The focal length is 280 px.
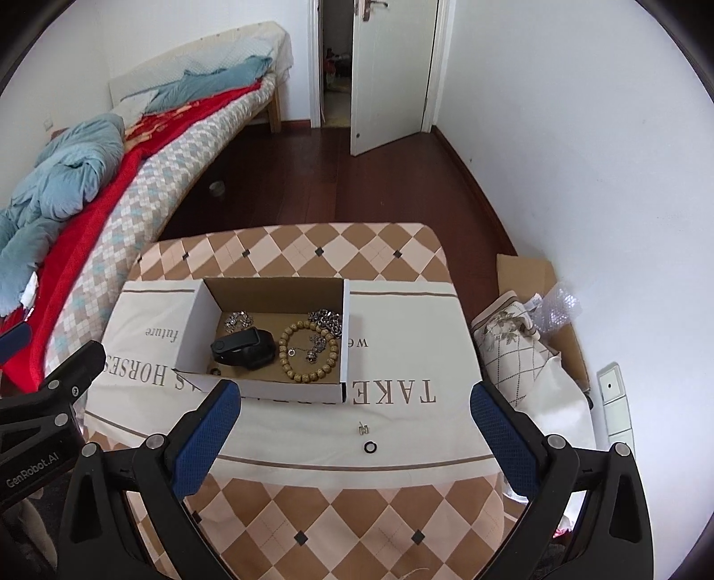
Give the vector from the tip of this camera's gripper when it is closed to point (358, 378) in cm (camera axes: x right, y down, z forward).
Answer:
(0.2, 4.9, 17.9)

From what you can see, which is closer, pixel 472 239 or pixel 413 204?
pixel 472 239

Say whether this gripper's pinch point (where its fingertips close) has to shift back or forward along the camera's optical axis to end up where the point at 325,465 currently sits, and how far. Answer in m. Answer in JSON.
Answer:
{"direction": "forward", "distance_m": 0.122}

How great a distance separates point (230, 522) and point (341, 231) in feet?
1.455

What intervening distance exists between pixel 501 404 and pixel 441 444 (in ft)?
0.728

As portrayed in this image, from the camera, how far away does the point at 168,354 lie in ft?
1.013

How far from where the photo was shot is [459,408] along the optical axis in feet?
0.945

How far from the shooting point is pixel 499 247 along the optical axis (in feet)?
3.595

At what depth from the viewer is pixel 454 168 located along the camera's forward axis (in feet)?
4.922

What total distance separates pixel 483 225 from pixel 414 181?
45.1 cm

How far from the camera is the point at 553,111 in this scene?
574mm

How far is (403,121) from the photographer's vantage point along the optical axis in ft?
5.236

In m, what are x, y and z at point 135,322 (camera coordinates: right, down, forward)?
(-0.345, 0.030, 0.332)

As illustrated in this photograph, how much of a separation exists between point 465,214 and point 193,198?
144.4 centimetres

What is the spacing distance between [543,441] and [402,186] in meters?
1.437

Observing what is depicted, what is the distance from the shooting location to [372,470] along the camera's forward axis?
0.249 metres

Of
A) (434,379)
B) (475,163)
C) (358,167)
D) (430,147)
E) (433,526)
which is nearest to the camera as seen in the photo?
(433,526)

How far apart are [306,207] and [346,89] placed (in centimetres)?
256.6

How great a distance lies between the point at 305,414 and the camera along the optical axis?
0.281m

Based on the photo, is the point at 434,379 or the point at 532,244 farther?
the point at 532,244

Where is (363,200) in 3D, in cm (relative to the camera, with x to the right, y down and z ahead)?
(4.2, -48.2, 123.2)

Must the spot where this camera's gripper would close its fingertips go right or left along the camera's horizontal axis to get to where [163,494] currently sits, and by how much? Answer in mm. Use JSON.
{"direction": "left", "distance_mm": 47}

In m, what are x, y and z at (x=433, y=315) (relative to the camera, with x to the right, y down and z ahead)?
(0.106, 0.016, 0.359)

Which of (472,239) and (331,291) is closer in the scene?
(331,291)

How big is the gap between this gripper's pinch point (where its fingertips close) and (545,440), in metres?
0.089

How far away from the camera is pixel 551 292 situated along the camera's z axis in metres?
0.652

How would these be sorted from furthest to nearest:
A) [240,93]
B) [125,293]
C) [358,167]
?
[358,167] > [240,93] > [125,293]
